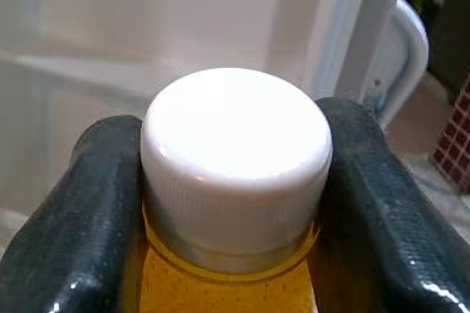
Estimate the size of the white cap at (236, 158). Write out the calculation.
Real size ≈ 3.2 cm
Edge pixels: (236, 68), (236, 272)
Size in the image = 272 - 68 = 204 px
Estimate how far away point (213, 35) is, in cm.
51.5
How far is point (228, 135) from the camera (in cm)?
7.3
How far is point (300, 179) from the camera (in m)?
0.068
